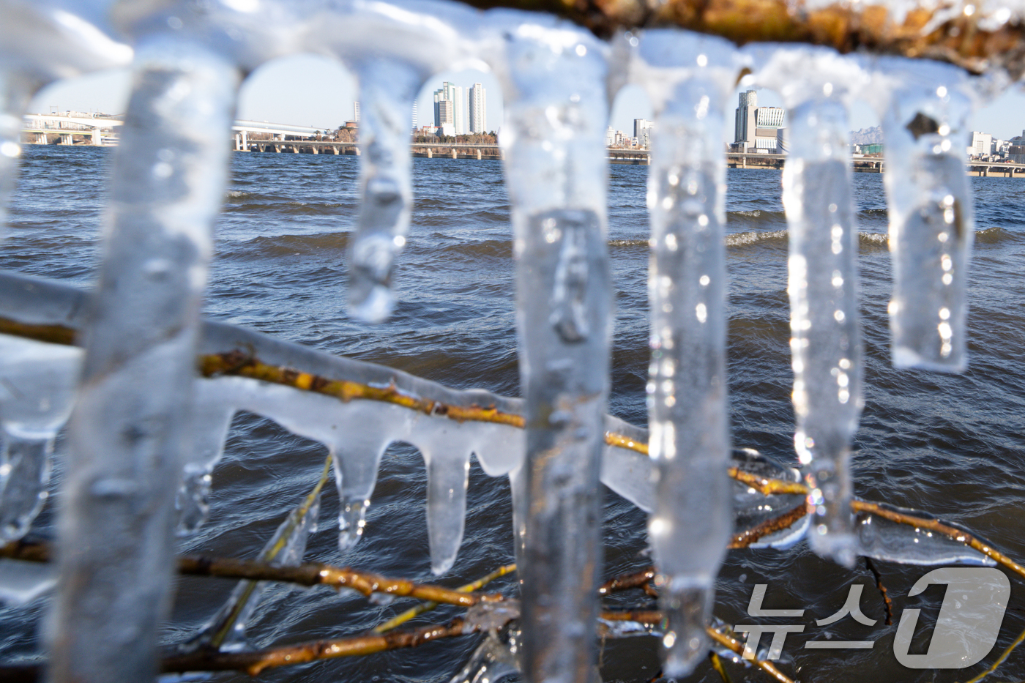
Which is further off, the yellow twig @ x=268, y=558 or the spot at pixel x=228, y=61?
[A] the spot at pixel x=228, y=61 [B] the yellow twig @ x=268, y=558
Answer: [B]
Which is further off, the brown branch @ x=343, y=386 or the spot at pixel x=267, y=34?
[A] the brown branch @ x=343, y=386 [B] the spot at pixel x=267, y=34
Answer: [A]
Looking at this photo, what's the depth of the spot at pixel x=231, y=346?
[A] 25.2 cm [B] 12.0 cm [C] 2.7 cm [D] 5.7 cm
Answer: [A]
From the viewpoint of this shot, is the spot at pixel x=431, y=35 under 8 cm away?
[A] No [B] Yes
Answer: [A]
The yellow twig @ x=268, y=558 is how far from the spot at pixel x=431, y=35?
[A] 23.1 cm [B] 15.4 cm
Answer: [A]
